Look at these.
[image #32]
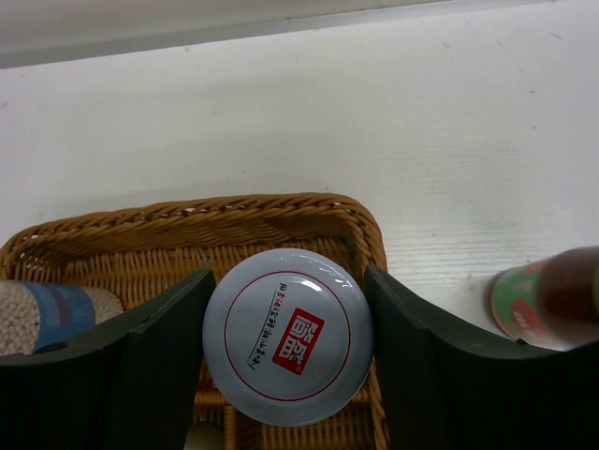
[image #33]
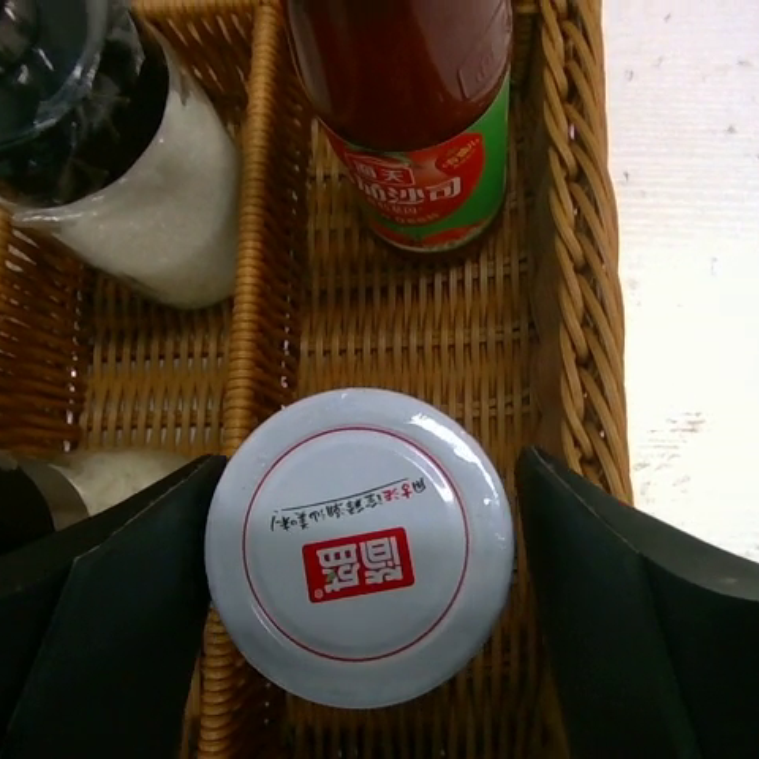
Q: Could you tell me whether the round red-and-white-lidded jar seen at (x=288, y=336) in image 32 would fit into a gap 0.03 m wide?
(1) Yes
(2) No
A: 2
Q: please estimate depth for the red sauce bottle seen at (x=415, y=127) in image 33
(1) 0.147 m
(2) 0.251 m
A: 1
